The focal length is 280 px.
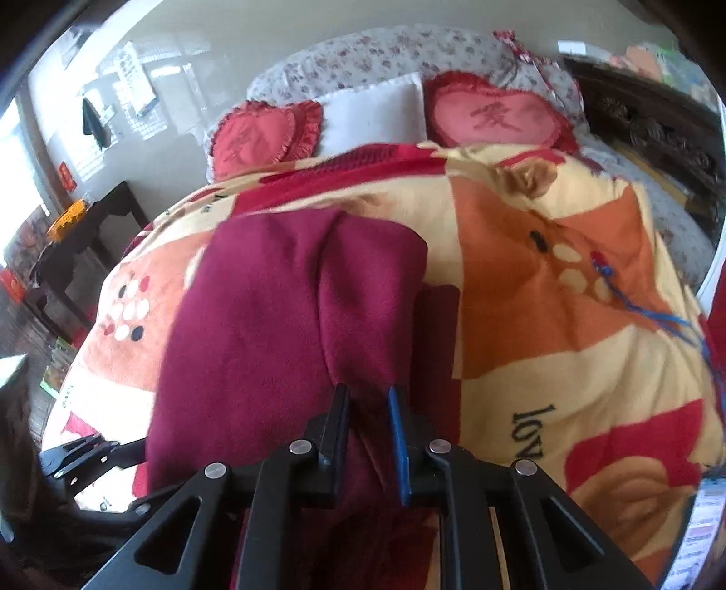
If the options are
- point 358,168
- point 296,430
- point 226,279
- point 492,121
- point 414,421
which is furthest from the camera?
point 492,121

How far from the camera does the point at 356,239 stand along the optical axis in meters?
0.174

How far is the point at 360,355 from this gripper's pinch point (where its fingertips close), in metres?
0.022

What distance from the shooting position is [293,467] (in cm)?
7.0

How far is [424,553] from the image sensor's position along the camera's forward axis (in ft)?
0.401

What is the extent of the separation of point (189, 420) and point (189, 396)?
0.016 meters

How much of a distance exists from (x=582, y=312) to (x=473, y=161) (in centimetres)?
26.9

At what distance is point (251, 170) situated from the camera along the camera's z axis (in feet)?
1.606

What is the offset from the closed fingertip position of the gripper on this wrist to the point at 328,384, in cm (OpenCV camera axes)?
(-1.9, -0.6, 0.8)

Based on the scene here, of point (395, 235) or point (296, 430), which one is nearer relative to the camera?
point (296, 430)

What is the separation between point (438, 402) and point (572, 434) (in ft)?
0.310

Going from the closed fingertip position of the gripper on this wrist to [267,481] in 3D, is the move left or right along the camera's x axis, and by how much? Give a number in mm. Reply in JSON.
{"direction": "left", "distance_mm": 27}

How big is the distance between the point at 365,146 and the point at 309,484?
49.1 cm

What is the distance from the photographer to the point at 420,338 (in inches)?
6.71

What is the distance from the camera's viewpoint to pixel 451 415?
0.557ft

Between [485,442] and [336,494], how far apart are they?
122 mm

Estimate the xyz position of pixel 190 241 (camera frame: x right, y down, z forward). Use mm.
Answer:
(-261, -121, 348)

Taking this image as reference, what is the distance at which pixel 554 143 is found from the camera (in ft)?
1.487

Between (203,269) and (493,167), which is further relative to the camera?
(493,167)

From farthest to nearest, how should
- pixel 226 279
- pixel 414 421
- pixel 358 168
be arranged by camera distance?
pixel 358 168 → pixel 226 279 → pixel 414 421

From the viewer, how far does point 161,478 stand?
0.129m

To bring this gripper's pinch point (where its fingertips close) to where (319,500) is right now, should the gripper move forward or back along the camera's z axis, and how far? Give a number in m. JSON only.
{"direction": "back", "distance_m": 0.065}

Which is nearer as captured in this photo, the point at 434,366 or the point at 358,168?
the point at 434,366

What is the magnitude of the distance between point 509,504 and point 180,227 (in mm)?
524

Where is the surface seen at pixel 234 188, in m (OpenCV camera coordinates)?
(-0.223, -0.228, 0.401)

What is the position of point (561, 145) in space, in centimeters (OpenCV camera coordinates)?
(47.6, -43.1, 45.1)

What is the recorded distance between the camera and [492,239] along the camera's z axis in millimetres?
215
